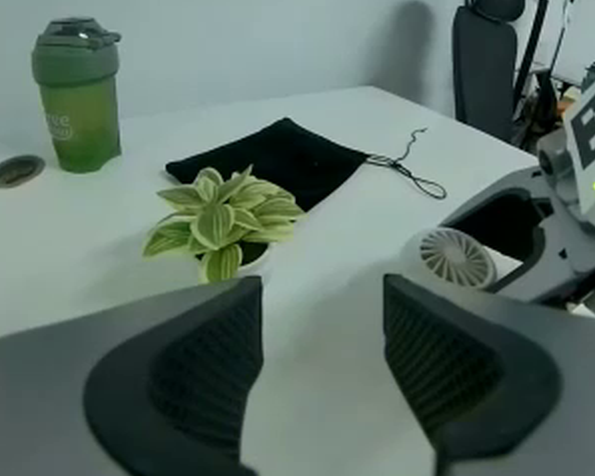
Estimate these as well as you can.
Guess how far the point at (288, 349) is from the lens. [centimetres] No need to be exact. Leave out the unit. 20
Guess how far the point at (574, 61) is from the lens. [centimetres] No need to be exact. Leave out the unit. 260
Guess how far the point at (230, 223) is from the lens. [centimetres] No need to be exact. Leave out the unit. 16
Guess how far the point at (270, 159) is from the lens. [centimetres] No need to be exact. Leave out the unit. 35
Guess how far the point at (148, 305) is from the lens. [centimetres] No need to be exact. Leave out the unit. 9
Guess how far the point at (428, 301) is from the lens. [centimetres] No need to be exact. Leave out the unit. 8
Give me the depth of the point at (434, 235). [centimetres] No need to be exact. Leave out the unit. 22
